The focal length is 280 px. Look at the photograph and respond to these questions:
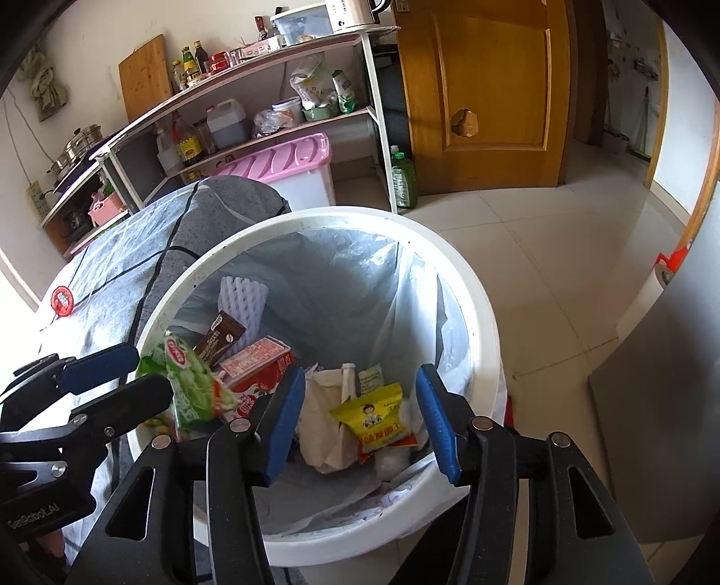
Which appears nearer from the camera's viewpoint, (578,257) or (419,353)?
(419,353)

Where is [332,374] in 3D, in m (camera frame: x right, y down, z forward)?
(-0.022, 0.060, 0.228)

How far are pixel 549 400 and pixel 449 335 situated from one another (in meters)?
0.582

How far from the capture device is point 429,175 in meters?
1.045

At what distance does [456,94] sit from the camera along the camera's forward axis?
2.527ft

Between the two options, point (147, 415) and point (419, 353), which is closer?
point (147, 415)

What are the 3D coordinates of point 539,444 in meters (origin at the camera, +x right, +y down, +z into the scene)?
(0.058, 0.045, 0.066)

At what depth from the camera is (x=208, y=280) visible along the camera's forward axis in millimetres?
215

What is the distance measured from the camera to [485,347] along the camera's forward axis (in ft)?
0.386

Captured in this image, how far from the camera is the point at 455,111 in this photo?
2.715 ft

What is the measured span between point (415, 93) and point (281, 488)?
1.120 meters

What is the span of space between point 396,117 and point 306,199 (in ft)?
1.675

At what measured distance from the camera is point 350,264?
0.756 feet

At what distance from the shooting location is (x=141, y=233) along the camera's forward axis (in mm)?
304

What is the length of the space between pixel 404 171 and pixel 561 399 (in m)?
0.905

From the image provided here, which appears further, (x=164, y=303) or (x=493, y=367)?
(x=164, y=303)

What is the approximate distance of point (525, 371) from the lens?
58.8cm

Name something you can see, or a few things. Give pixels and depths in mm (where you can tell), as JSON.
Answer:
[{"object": "brown sachet", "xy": [221, 337], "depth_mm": 198}, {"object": "yellow packet", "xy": [373, 418], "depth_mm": 185}, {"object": "red carton", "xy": [260, 365], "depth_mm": 186}, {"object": "grey cabinet", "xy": [652, 427]}]
